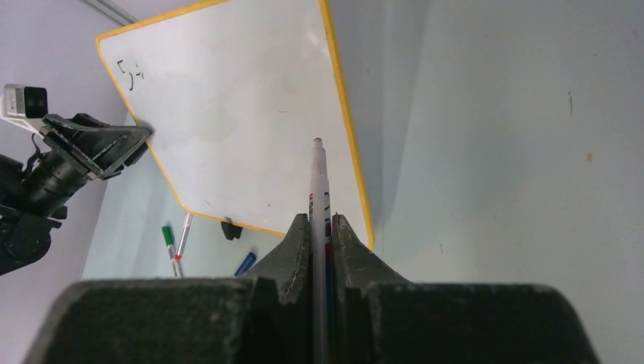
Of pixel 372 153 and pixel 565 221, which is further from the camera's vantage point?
pixel 372 153

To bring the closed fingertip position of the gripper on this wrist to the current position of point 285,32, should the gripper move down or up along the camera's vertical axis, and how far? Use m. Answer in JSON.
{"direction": "up", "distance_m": 0.139}

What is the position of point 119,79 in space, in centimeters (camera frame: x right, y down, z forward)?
(-27.2, -13.8, 42.9)

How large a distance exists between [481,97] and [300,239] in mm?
339

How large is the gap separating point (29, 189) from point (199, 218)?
22.2 cm

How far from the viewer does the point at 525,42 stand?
1.171ft

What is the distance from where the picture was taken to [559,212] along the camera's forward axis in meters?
0.30

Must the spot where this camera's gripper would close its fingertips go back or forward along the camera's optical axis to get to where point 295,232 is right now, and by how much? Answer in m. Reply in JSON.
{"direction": "back", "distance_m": 0.034}

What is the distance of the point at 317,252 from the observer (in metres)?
0.10

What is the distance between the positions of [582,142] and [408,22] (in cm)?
25.8

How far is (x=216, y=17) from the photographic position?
29.0 cm

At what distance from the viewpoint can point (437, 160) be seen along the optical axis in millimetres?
373

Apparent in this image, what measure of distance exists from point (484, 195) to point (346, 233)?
27.7 cm

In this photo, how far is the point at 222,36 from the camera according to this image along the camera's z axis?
0.982 feet

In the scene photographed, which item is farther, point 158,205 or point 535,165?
point 158,205

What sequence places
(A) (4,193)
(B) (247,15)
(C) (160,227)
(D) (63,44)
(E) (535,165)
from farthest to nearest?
(D) (63,44)
(C) (160,227)
(A) (4,193)
(E) (535,165)
(B) (247,15)

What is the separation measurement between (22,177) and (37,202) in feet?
0.13

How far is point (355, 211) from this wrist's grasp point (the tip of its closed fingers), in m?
0.19

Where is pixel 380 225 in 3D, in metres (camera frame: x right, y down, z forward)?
(0.067, 0.050, 0.388)

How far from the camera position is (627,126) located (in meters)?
0.29

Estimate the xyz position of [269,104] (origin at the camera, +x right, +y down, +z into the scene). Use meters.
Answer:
(-0.053, -0.076, 0.315)

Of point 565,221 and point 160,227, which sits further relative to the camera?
point 160,227

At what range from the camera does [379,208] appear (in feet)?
1.30

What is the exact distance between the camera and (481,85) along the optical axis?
36.9cm

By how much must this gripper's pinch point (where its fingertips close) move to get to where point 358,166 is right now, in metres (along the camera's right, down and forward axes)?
(0.031, -0.033, 0.153)

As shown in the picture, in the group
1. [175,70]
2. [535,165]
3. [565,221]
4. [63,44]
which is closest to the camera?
[565,221]

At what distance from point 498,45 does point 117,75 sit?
0.48m
